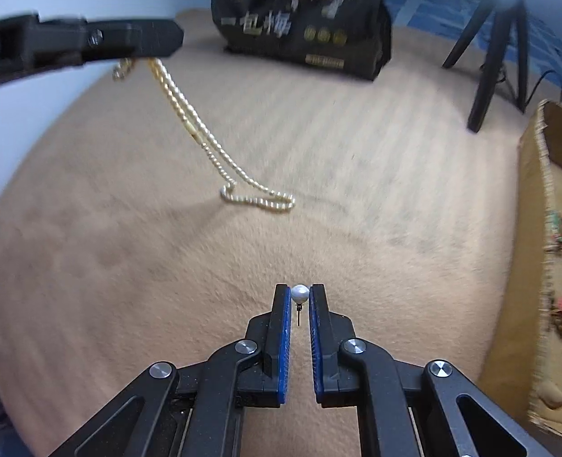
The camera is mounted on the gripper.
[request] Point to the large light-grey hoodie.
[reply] no large light-grey hoodie in view
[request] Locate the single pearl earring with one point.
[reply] (299, 294)
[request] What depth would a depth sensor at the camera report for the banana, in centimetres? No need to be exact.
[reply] not in view
